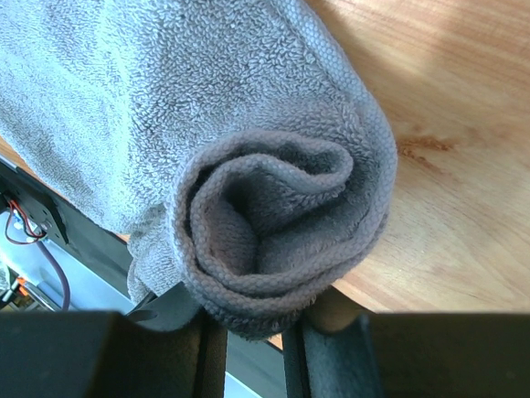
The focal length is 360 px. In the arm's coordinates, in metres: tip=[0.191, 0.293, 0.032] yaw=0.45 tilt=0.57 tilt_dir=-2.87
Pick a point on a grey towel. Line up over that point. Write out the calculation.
Grey towel: pixel (153, 91)
Where the gripper would land: (278, 218)
Error right in the image: about -0.038 m
Error up in the image: about 0.062 m
Image right, in the arm's axes = (cos(yaw), sin(yaw)) = (cos(0.45), sin(0.45)) = (0.900, 0.435)
Image up, in the arm's axes = (-sin(yaw), cos(yaw)) = (-0.435, 0.900)
Move = error right * image right + error up * image up = -0.038 * (0.900, 0.435) + 0.062 * (-0.435, 0.900) = (-0.061, 0.039) m
Goal = tip + move = (0.191, 0.293) + (-0.061, 0.039) = (0.130, 0.332) m
Distance to move = sqrt((-0.061)^2 + 0.039^2) = 0.072 m
Lined up already (within 0.02 m)? 0.072 >= 0.02, so no
